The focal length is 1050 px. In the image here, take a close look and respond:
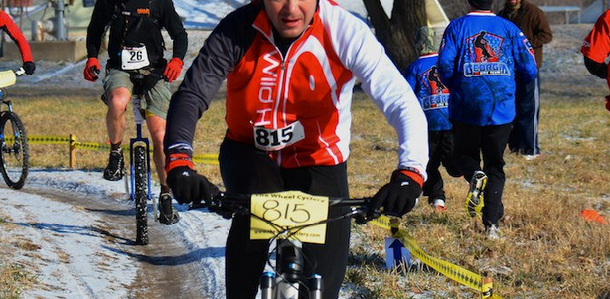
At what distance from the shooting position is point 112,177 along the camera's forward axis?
8772 millimetres

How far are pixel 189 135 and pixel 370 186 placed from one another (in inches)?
271

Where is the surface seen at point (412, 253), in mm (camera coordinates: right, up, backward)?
(695, -672, -6794)

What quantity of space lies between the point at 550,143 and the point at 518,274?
8.59 metres

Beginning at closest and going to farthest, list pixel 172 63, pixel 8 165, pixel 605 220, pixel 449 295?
1. pixel 449 295
2. pixel 172 63
3. pixel 605 220
4. pixel 8 165

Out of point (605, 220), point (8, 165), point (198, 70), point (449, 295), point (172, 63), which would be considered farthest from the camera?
point (8, 165)

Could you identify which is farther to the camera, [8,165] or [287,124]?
[8,165]

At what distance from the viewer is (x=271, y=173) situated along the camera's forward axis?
13.4 ft

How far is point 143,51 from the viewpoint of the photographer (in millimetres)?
8309

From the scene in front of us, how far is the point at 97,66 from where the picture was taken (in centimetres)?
838

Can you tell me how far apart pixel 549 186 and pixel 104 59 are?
1057 inches

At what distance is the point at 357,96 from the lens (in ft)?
85.0

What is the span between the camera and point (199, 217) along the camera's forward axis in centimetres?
904

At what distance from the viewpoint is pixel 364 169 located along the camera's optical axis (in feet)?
39.8

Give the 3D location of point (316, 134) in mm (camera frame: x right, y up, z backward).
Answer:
(45, 59, -4118)

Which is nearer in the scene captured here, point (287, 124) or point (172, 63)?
point (287, 124)

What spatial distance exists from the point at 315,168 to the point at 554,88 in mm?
26986

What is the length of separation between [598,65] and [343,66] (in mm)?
2900

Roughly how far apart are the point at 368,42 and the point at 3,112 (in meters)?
7.30

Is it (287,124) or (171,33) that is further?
(171,33)

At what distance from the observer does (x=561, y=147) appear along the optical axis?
14.5 metres

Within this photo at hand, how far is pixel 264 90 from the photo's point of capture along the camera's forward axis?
4037 mm

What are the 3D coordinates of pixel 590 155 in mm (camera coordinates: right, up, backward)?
(3676, -76, -13574)
